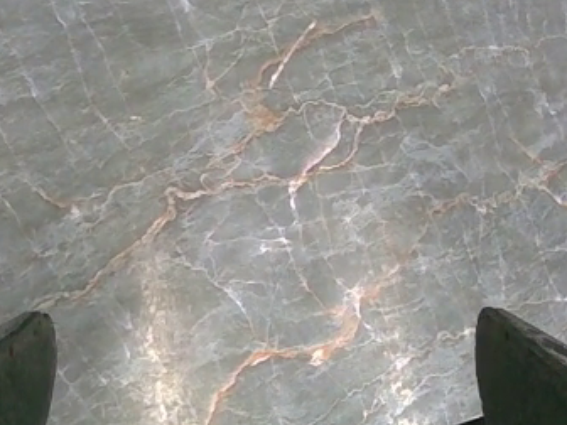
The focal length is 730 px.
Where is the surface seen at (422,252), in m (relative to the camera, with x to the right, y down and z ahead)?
(0.057, 0.017, 0.302)

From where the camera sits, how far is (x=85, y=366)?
0.238 m

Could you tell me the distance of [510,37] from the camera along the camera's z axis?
33.1 cm

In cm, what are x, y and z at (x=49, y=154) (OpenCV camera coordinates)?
(-7.7, -1.9, 23.8)

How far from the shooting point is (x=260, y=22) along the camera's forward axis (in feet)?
0.904

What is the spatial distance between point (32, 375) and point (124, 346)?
0.372 ft

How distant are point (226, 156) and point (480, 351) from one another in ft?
0.473

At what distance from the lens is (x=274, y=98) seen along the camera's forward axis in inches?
10.86

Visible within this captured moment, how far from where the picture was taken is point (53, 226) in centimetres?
23.7

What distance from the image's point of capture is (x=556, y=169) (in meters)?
0.339

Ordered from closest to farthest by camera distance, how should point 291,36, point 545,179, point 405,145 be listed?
point 291,36 → point 405,145 → point 545,179

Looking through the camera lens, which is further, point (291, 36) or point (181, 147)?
point (291, 36)

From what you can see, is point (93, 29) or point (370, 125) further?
point (370, 125)

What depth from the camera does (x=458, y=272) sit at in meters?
0.310

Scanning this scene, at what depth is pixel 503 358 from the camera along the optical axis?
12.9 cm

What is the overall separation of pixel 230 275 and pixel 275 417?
5.6 centimetres

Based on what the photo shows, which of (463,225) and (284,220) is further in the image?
(463,225)

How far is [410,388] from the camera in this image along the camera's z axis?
29.5cm

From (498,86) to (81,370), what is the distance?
214 millimetres

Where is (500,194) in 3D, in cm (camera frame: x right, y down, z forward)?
(9.5, -0.8, 32.3)

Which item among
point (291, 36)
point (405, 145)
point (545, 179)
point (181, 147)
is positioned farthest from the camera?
point (545, 179)

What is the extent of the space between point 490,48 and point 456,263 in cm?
9.7

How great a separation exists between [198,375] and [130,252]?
5.0cm
